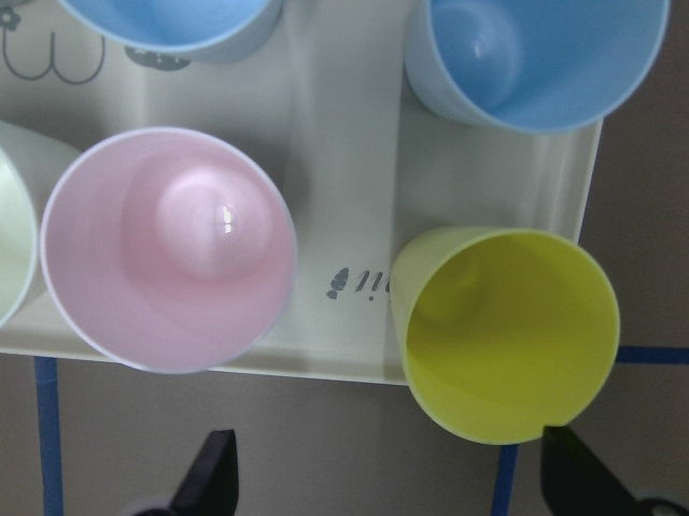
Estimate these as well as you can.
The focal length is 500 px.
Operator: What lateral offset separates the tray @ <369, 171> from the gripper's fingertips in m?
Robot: left 0.003
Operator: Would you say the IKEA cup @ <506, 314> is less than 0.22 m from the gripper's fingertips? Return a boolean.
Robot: True
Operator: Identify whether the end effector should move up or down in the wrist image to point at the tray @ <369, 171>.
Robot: up
